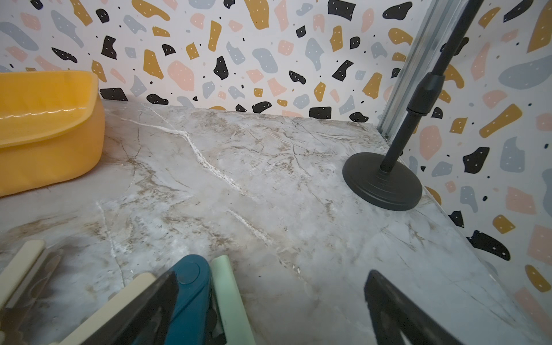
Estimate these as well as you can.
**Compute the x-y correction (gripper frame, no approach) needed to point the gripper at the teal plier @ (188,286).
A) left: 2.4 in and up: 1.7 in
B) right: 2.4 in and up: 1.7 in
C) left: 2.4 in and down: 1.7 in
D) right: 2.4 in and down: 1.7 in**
C) left: 2.4 in and down: 1.7 in

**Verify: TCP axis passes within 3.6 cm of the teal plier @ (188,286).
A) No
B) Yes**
A) No

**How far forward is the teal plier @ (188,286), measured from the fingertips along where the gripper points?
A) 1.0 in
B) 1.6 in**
A) 1.0 in

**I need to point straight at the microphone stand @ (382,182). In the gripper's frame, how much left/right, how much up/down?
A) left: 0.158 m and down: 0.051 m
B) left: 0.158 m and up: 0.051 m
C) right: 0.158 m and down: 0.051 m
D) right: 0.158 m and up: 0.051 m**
C) right: 0.158 m and down: 0.051 m

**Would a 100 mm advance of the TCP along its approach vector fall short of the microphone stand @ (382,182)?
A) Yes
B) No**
A) Yes

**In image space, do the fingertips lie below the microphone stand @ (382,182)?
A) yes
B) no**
A) yes

